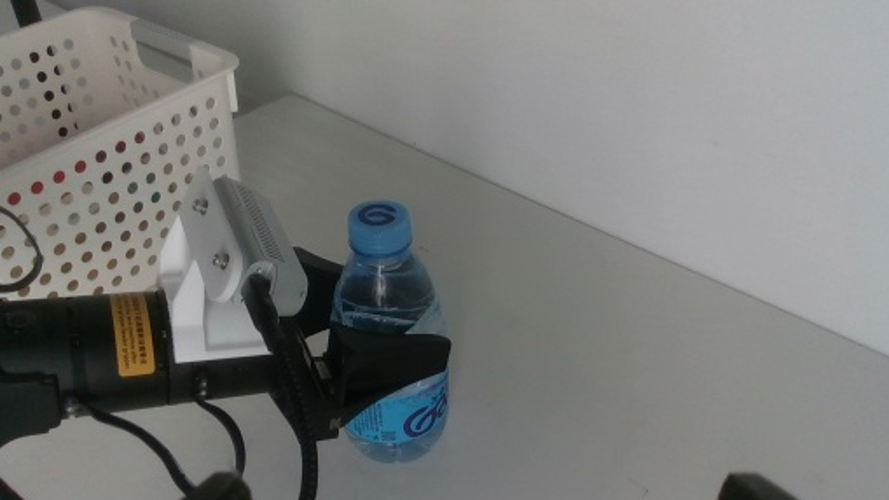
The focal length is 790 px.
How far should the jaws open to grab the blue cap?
0.032 m

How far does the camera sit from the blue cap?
0.408 m

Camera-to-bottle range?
0.416 m

